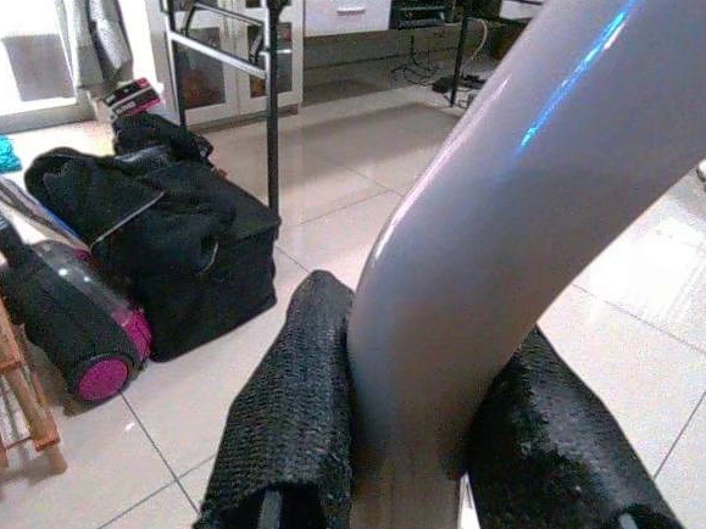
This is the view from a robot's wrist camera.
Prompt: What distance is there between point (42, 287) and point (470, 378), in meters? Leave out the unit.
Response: 0.917

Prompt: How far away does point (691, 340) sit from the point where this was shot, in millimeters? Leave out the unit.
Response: 1157

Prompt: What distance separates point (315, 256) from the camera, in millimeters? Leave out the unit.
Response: 1347

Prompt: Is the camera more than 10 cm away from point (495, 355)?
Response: No

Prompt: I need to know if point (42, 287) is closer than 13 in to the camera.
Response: No

